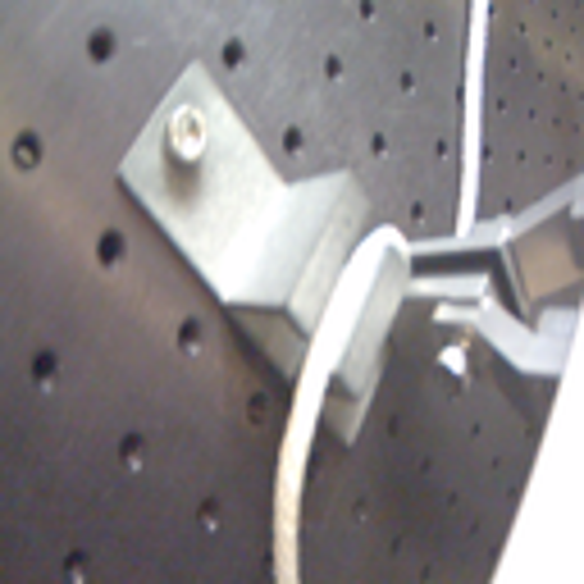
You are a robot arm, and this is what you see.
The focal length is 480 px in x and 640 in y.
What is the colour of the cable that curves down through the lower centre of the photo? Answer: The cable is white to cream in colour.
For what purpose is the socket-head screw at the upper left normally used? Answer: Fastening parts together
Depth of the fixture at x=239, y=203 from the viewer? I need it in millimetres. Reply in plain English. Answer: The fixture at x=239, y=203 has a depth from the camera of 113 millimetres.
What is the Euclidean distance between point x=57, y=257 and the fixture at x=239, y=203? I need it in millimetres. Reply in plain English. Answer: The direct distance between point x=57, y=257 and the fixture at x=239, y=203 works out to 44 millimetres.
need distance point x=57, y=508 to point x=230, y=271
I need it in millimetres. Reply in plain English. Answer: Point x=230, y=271 lies at a distance from point x=57, y=508 of about 57 millimetres.
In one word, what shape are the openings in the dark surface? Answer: Round
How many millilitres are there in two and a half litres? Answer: There are 2,500 millilitres in two and a half litres.
